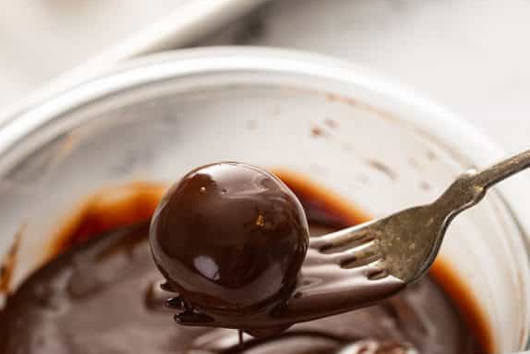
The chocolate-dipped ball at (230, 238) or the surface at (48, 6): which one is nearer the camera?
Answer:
It looks like the chocolate-dipped ball at (230, 238) is nearer.
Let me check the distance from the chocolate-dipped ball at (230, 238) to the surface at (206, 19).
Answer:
It comes to 192 millimeters.
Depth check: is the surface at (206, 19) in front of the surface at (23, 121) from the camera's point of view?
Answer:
no
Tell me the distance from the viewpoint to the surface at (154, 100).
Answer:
535 millimeters, roughly.
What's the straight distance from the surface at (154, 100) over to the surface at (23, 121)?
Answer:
About 35 millimeters.
